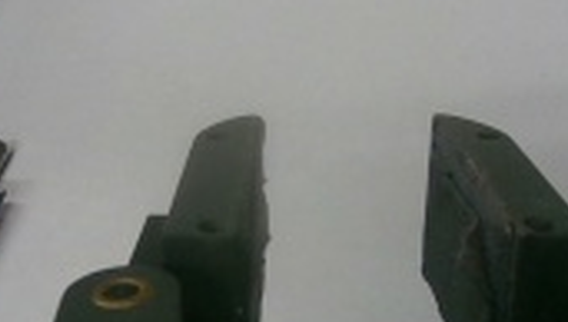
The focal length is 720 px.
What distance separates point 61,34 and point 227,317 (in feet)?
0.781

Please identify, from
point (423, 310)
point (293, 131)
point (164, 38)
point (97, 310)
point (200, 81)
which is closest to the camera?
point (97, 310)

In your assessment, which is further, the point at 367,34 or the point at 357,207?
the point at 367,34

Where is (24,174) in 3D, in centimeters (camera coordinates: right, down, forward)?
(-9.0, 0.4, 25.0)

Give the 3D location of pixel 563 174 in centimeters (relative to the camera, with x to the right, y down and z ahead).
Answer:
(6.7, 0.3, 17.4)

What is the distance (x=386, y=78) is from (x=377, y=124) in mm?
17

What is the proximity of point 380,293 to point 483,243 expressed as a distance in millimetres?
95

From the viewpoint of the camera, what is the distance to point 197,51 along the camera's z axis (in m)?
0.250

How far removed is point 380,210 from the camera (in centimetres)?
18.7

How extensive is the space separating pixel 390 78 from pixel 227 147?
0.400 ft

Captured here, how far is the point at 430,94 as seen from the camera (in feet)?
0.663

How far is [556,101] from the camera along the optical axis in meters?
0.185

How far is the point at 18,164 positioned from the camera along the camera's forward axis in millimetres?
254

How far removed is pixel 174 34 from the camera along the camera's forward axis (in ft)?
0.858

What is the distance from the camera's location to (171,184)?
221 mm

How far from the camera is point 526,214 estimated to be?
0.076 m

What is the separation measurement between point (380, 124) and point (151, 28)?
0.109 meters

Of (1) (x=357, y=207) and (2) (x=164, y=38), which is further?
(2) (x=164, y=38)

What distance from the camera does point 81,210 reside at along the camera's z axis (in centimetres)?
22.9

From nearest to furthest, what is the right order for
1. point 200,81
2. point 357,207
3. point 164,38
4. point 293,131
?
point 357,207, point 293,131, point 200,81, point 164,38

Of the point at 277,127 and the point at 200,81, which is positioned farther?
the point at 200,81

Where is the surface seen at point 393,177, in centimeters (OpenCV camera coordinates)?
(2.9, 0.4, 19.2)

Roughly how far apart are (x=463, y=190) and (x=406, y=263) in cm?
8.9
